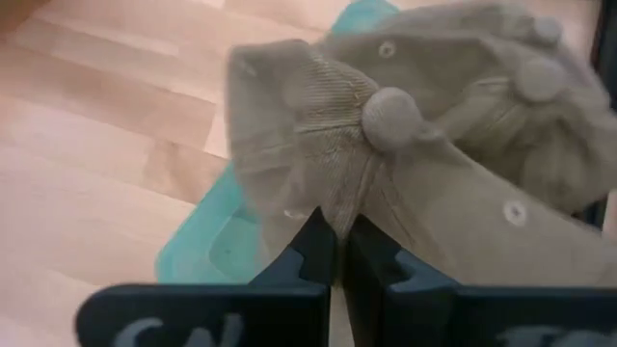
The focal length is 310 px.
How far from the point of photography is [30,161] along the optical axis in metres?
0.312

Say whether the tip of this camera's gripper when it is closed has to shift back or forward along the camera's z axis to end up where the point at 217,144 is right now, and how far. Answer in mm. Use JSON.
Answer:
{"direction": "forward", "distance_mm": 183}

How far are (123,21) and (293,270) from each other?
36.1 cm

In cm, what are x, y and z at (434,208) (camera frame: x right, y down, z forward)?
(4.0, 1.1, 10.0)

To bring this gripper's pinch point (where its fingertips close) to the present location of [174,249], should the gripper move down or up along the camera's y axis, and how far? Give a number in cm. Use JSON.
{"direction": "down", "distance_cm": 4.9}

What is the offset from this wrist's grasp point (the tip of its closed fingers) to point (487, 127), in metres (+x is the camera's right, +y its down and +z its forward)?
(0.053, -0.035, 0.003)

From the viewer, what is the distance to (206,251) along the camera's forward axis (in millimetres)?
275

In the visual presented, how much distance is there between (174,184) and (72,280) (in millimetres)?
128

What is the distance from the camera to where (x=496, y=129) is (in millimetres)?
112

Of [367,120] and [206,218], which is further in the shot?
[206,218]

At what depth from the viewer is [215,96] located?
0.300 m

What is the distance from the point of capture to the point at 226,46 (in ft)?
1.004

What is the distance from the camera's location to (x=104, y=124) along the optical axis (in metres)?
0.309

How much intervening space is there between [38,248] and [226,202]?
0.623ft

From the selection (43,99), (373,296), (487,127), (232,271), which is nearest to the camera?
(373,296)

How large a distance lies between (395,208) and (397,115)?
3.1 cm

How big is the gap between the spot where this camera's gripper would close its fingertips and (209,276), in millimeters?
199

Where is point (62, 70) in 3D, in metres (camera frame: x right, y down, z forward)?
(-0.255, -0.105, 0.322)

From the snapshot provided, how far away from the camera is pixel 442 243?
98 mm

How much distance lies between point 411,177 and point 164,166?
258 mm

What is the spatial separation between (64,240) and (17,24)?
8.97 inches

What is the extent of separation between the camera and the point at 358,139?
0.089 metres

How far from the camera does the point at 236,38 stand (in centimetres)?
30.6

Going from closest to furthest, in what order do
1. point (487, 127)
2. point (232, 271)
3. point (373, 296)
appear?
point (373, 296) → point (487, 127) → point (232, 271)

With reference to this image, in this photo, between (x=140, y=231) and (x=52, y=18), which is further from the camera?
(x=52, y=18)

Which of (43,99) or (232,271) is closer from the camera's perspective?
(232,271)

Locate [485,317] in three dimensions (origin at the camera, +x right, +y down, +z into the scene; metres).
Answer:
(0.020, 0.017, 0.036)
